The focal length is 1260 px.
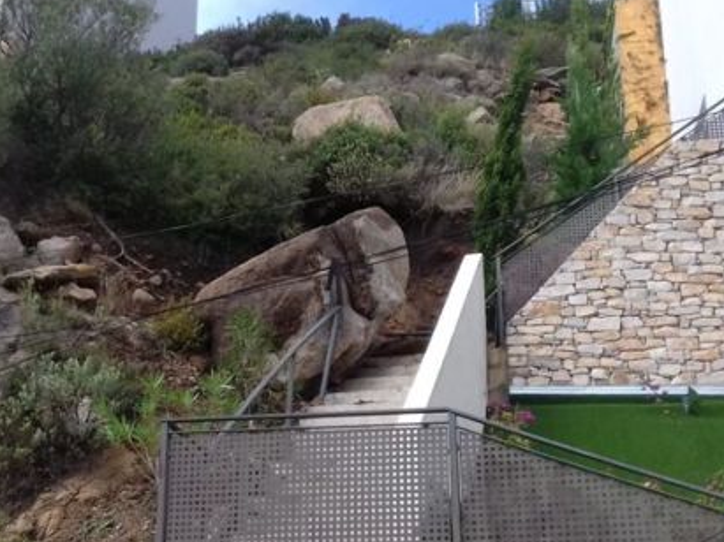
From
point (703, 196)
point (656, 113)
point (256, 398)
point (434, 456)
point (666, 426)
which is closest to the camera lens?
point (434, 456)

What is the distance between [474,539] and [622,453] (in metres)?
4.18

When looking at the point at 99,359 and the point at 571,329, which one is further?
the point at 571,329

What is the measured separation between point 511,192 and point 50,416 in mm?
6824

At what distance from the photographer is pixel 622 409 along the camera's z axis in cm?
1297

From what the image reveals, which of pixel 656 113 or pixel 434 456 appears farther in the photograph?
pixel 656 113

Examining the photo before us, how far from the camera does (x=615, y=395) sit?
43.8ft

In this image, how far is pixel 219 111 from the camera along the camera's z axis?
2113 centimetres

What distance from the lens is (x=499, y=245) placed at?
14506 mm

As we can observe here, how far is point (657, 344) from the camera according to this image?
1374cm

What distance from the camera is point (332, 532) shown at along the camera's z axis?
307 inches

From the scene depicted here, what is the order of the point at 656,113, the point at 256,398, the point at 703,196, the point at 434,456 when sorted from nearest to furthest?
the point at 434,456 → the point at 256,398 → the point at 703,196 → the point at 656,113

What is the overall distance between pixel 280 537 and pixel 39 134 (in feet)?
29.2

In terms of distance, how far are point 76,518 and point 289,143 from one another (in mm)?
10033

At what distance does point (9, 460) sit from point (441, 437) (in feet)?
12.4

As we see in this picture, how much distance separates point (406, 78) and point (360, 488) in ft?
58.4

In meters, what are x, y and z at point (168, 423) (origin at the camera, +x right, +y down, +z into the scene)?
(-1.27, 1.00, 8.23)

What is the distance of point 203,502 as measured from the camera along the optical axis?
7974 mm

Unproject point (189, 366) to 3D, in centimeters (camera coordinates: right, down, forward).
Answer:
(-164, 91, 1194)

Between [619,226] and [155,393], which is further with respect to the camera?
[619,226]

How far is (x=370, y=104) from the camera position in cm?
1903

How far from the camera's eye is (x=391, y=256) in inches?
513

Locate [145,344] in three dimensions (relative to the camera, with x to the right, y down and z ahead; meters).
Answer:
(-2.08, 0.70, 12.02)
